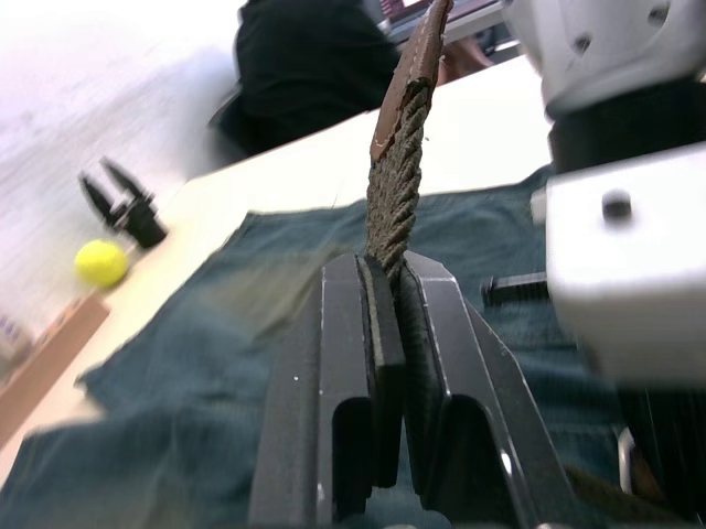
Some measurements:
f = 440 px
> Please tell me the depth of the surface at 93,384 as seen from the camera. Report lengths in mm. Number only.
403
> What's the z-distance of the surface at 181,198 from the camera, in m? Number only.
0.811
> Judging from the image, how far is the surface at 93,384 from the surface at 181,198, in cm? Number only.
47.6
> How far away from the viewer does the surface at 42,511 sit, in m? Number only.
0.301
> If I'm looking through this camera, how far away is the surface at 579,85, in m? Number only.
0.131
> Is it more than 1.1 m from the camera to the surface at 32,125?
No
